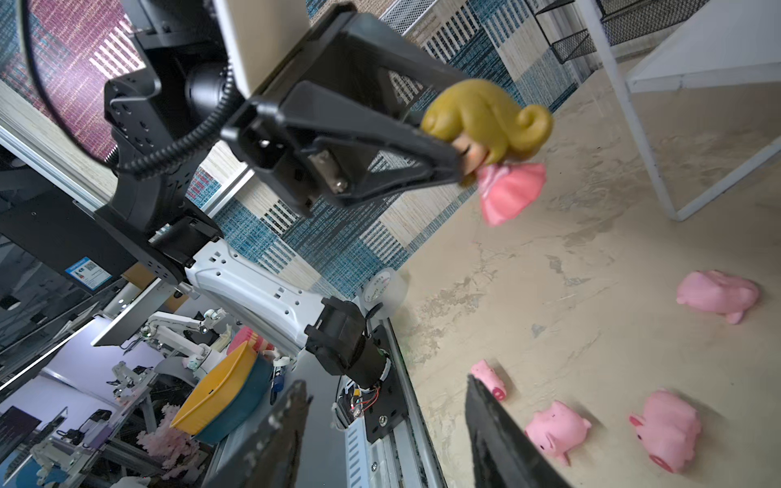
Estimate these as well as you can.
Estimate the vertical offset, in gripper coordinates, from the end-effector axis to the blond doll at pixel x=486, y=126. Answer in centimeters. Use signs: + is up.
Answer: 7.7
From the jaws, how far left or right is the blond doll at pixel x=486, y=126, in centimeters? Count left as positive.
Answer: -3.9
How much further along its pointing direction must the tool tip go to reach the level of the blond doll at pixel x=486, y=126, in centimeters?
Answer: 4.7
